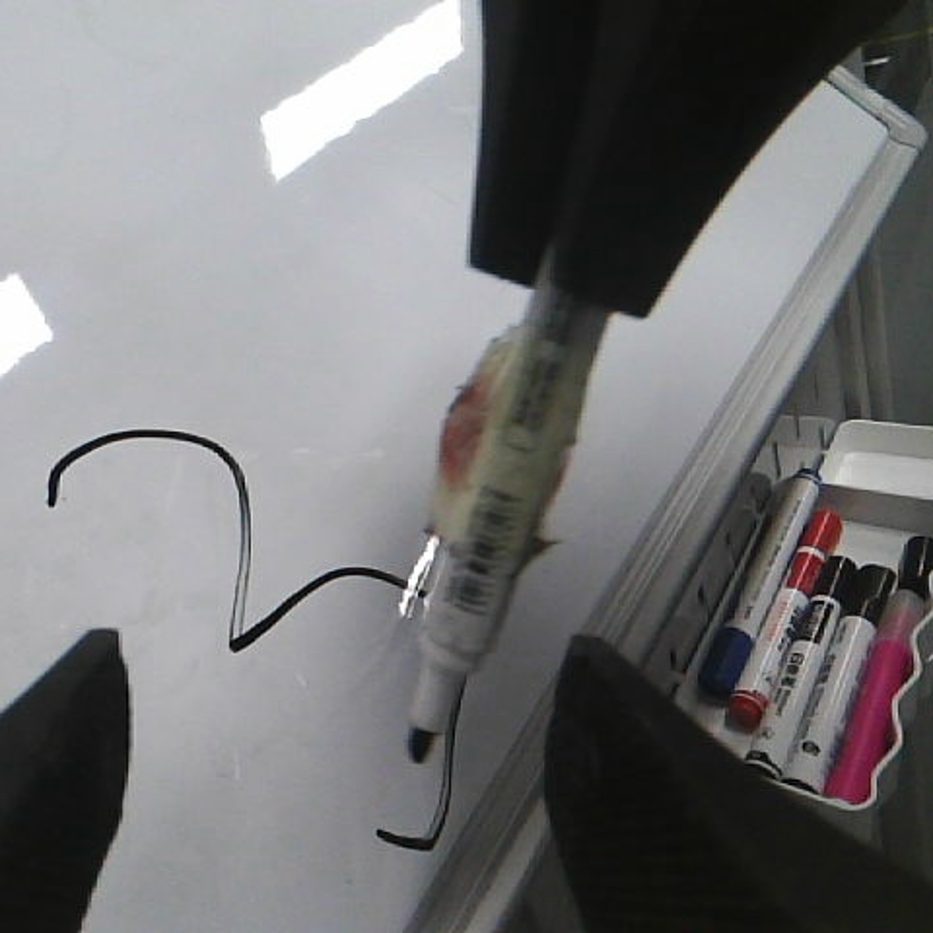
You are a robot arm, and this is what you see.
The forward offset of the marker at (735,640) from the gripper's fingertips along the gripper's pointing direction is 28.7 centimeters.
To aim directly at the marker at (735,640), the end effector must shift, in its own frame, down.
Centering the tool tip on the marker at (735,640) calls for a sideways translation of 18.8 centimeters to the right.
